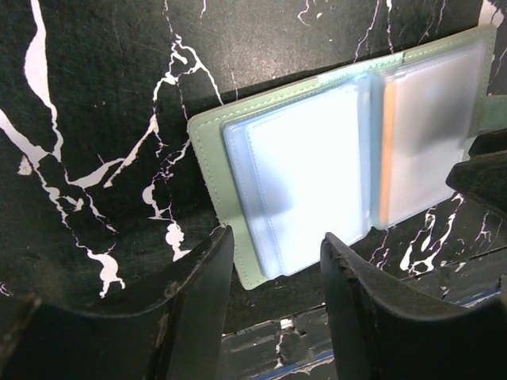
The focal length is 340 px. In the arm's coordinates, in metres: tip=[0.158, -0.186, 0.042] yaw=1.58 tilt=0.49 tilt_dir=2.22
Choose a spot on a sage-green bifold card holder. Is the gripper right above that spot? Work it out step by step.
Sage-green bifold card holder: pixel (329, 153)
Spot straight below the gripper: (259, 210)
Error right in the picture ≈ 0.036 m
Error up in the picture ≈ 0.022 m
Picture right, in the arm's axes = (cos(yaw), sin(yaw)) = (cos(1.58), sin(1.58)) = (-0.009, 1.000)
Picture up, in the arm's axes = (-sin(yaw), cos(yaw)) = (-1.000, -0.009)
Move = error right × picture right + error up × picture up = 0.036 × (-0.009, 1.000) + 0.022 × (-1.000, -0.009) = (-0.022, 0.036) m
Target = tip + move = (0.158, -0.186) + (-0.022, 0.036) = (0.136, -0.150) m
Distance to move = √((-0.022)² + 0.036²) = 0.042 m
Lined up (within 0.02 m)? 0.042 ≥ 0.02, so no
